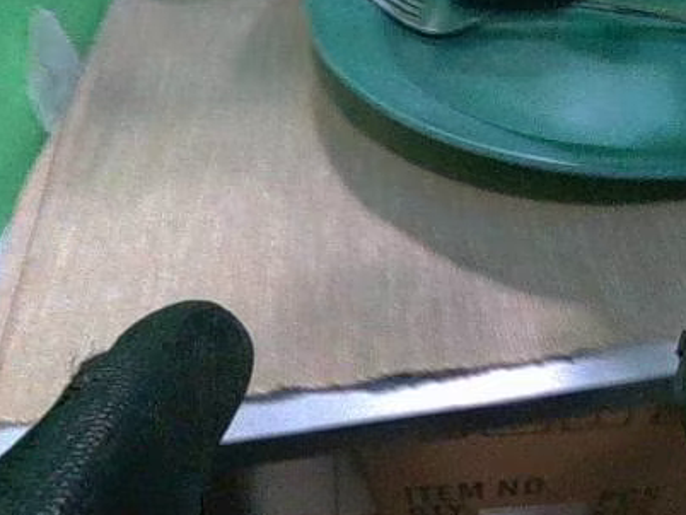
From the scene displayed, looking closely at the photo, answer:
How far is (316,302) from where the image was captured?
19.7cm

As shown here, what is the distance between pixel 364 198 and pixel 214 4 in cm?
14.7

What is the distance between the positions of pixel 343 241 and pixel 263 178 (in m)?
0.042

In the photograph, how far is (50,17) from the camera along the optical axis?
0.281 meters

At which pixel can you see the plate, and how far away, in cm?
(616, 96), 22.7 cm

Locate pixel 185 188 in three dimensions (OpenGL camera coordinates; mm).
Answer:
(-52, 23, -238)

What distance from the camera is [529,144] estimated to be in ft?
0.608

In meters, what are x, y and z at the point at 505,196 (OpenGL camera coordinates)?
(0.049, 0.018, -0.208)

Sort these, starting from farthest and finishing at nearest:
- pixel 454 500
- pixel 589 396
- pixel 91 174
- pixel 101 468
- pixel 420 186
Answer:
pixel 454 500, pixel 91 174, pixel 420 186, pixel 589 396, pixel 101 468

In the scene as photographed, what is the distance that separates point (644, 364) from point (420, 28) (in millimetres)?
151

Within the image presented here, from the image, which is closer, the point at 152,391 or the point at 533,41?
the point at 152,391

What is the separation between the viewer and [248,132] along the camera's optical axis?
0.251 meters

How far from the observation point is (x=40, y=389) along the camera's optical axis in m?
0.197

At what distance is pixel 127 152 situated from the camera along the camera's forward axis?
0.256 metres

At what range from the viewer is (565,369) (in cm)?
17.0

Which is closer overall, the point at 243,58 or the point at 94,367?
the point at 94,367

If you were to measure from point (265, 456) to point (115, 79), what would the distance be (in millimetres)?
179

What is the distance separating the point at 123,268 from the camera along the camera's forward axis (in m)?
0.219
